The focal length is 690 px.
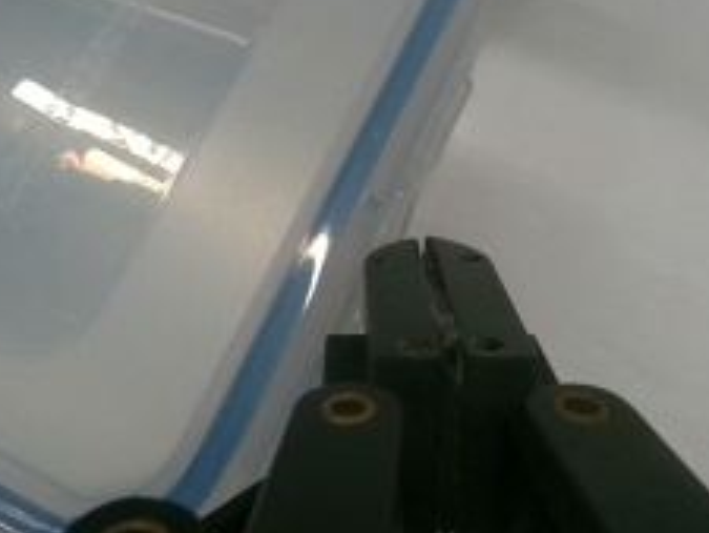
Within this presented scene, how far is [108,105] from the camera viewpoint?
0.18 metres

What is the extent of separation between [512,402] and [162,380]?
9.8 cm

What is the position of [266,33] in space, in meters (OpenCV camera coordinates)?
(-0.024, -0.063, 0.185)

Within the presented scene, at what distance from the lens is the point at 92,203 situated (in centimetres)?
17.4

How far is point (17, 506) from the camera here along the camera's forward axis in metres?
0.16

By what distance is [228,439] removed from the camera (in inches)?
5.58

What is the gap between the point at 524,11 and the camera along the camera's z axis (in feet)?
0.62

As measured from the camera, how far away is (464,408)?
0.08m

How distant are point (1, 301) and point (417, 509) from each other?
0.429ft

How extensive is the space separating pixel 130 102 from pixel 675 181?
14.2cm

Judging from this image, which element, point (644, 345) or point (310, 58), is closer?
point (644, 345)

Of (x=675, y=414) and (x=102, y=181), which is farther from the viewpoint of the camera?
(x=102, y=181)

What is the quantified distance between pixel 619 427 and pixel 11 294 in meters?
0.15

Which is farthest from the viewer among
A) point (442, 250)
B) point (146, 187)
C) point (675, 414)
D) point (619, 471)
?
point (146, 187)

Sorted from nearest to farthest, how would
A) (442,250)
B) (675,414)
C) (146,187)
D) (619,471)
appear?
(619,471) → (442,250) → (675,414) → (146,187)

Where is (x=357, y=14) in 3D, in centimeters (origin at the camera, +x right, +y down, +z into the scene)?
(0.1, -6.7, 18.1)

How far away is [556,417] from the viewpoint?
7.0 cm

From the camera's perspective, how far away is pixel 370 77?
0.17m

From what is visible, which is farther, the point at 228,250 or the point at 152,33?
the point at 152,33

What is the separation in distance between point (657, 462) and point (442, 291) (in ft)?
0.13

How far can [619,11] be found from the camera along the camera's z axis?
0.611 ft

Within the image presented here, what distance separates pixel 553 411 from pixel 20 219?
0.15 metres

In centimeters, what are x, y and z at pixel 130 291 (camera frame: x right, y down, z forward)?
(-5.4, 0.6, 16.6)
